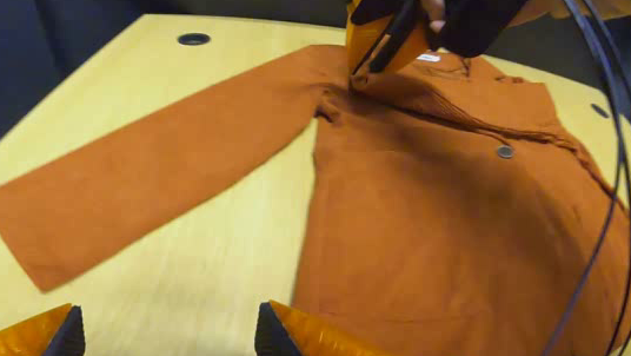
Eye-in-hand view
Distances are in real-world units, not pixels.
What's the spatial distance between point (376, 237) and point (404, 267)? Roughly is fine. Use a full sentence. Measured point to point, point (376, 237) and point (404, 267) are 4 cm apart.
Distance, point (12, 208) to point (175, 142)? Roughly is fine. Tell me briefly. Straight-line distance, point (12, 208) to point (175, 142): 17 cm.
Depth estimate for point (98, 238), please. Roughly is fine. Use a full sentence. Relative to the camera, point (98, 238) sits at a depth of 24 cm.
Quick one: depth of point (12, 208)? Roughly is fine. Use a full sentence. The camera sees point (12, 208) at a depth of 23 cm.
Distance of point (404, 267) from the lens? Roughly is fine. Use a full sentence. In this image, the depth of point (404, 267) is roughly 28 cm.
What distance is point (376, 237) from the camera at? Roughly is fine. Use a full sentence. In camera coordinates, point (376, 237) has a depth of 30 cm.
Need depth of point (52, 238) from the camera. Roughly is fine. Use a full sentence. The distance between the lens and point (52, 238) is 22 cm.
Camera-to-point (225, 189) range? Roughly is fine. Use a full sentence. Seen from the camera, point (225, 189) lies at a depth of 31 cm.
